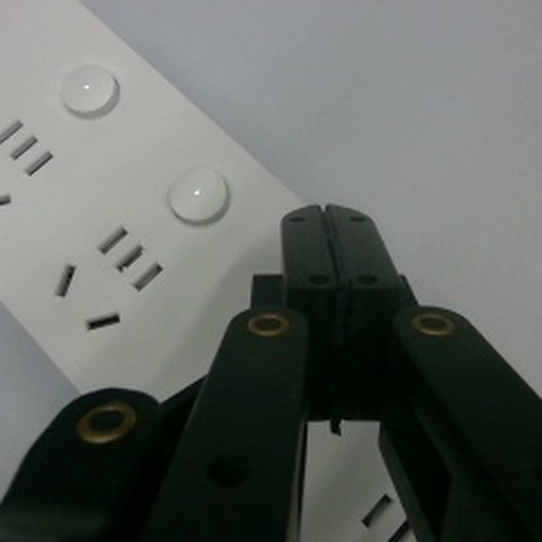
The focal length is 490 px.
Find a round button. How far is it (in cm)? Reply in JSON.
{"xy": [91, 86], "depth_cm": 12.6}
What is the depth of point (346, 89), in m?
0.162
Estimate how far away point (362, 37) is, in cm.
16.8
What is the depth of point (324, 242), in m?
0.094
